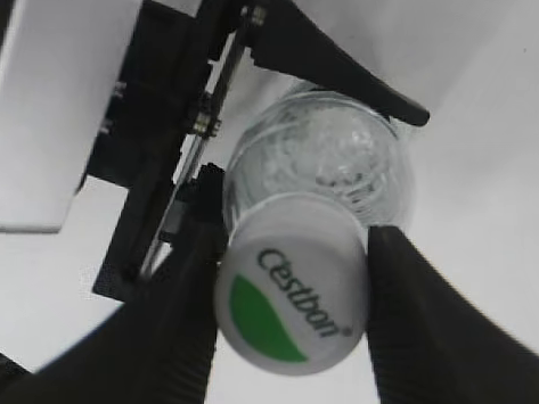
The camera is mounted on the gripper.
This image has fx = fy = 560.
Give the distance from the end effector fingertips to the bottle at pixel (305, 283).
That's about 1.8 centimetres.

